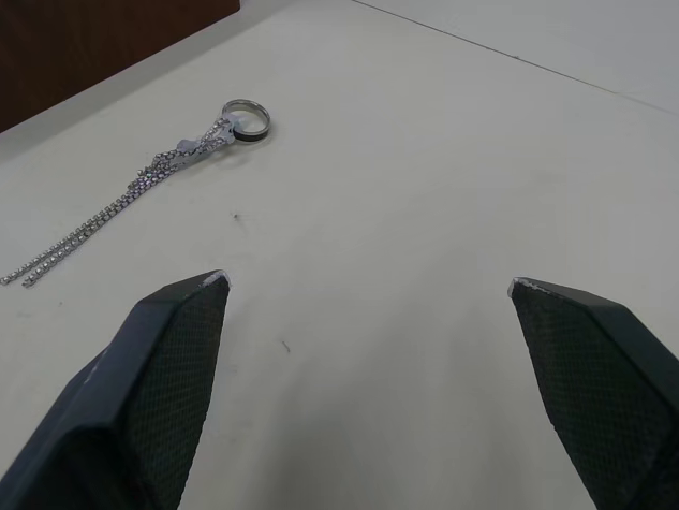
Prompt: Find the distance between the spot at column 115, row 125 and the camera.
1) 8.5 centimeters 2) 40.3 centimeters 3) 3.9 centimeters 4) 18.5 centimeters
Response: 4) 18.5 centimeters

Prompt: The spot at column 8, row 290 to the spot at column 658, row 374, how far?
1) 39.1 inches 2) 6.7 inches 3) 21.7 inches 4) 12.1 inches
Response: 2) 6.7 inches

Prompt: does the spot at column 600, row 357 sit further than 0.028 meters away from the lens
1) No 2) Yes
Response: 2) Yes

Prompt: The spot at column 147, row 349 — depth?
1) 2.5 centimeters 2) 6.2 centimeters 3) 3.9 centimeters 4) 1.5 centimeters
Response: 2) 6.2 centimeters

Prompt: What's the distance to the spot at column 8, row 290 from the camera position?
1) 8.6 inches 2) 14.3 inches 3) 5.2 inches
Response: 3) 5.2 inches

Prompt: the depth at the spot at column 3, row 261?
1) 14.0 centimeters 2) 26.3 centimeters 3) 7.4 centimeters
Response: 1) 14.0 centimeters

